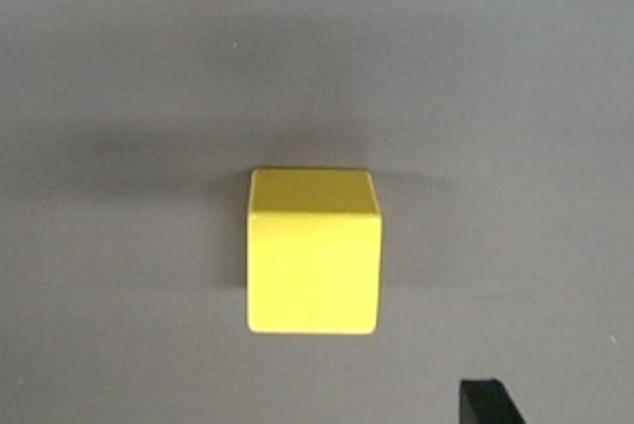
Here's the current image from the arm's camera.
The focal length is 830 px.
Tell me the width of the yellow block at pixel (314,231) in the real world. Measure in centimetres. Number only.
4.9

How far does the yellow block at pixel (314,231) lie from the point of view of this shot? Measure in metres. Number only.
0.308

